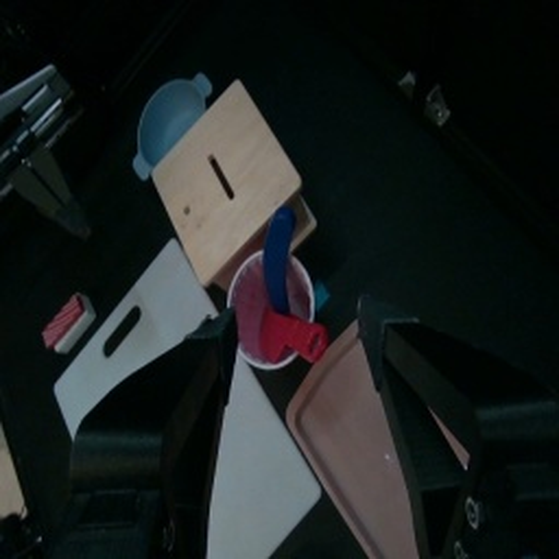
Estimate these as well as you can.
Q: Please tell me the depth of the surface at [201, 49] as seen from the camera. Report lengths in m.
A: 0.611 m
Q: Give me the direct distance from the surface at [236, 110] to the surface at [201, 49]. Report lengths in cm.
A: 37.6 cm
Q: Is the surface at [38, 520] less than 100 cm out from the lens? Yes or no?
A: yes
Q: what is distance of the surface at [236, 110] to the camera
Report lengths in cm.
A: 30.7 cm
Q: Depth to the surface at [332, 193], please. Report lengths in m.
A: 0.493 m
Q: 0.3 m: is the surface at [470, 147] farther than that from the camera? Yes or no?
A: yes
